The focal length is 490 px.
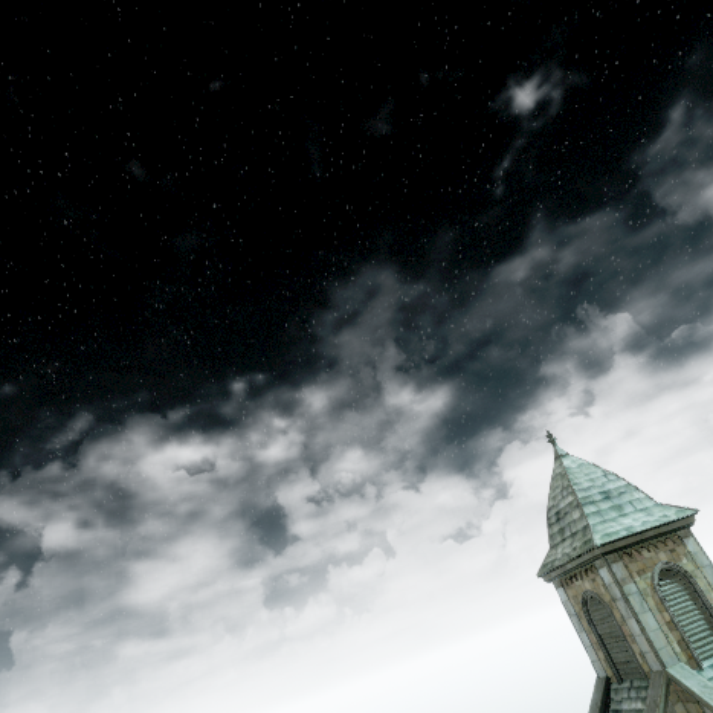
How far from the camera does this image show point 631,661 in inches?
785

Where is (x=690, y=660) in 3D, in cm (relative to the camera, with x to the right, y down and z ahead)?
(1320, 1235, 1835)

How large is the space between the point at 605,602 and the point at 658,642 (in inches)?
95.3

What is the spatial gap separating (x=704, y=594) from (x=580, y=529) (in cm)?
522

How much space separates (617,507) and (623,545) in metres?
2.27

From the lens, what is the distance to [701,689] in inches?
668

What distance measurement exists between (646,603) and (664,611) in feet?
2.49

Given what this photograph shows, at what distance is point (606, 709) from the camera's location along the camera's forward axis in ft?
67.4

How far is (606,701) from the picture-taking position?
20.7m

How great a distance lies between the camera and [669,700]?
57.4ft

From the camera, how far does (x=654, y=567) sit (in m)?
20.5

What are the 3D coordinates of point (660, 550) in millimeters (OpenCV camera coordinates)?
(13524, 9045, 21004)

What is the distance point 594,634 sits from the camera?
21696mm

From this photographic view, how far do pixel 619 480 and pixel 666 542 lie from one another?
3499 mm

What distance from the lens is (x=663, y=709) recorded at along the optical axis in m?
17.1

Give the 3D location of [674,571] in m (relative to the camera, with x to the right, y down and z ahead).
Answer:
(13.88, 9.81, 20.56)

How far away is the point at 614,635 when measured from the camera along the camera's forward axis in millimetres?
20633
